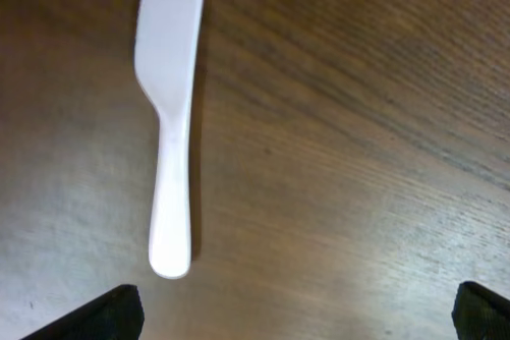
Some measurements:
How far would the fingers have to move in a straight line to touch the white plastic knife?

105 millimetres.

